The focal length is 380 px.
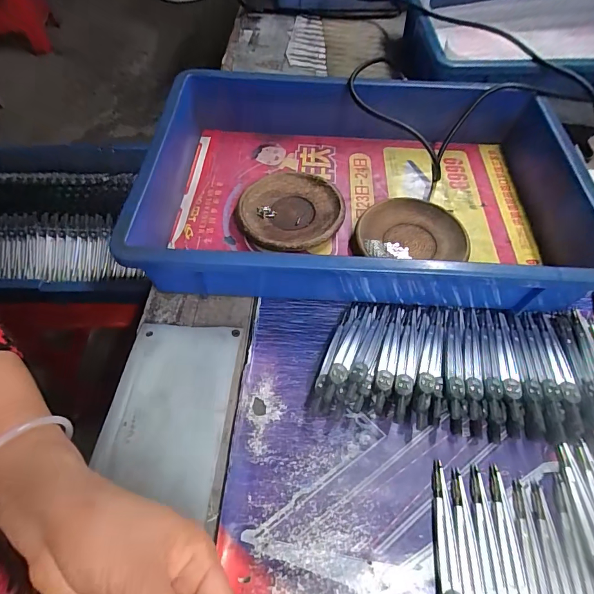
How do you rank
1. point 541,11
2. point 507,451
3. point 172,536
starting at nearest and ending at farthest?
point 172,536 → point 507,451 → point 541,11

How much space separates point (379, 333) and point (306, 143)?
28.2cm

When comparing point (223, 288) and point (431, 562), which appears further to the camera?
point (223, 288)

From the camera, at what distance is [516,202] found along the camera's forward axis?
0.443 meters

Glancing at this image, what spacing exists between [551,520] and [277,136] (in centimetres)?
47.7

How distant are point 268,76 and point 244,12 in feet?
1.099

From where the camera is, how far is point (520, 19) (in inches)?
25.08

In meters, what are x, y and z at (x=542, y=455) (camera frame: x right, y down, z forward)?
(0.197, 0.127, 0.303)

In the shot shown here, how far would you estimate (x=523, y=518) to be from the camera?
0.278 m

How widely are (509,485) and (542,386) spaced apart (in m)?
0.081

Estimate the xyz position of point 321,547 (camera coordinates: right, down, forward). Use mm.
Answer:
(17, 177, 267)

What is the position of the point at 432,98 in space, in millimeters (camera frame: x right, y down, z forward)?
(168, -246, 469)

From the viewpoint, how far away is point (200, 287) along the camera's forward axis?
349 mm

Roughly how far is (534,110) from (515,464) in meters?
0.373

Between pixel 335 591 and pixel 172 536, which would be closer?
pixel 172 536

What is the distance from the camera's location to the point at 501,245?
0.410 meters

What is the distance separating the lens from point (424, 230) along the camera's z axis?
0.413 m

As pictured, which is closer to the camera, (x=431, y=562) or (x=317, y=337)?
(x=431, y=562)

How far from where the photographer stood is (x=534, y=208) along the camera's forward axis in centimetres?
42.5

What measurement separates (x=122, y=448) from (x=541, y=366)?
13.71 inches

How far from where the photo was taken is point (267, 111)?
46.3 centimetres

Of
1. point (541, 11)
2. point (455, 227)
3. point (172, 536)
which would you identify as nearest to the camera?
point (172, 536)

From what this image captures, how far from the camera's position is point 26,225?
0.529m
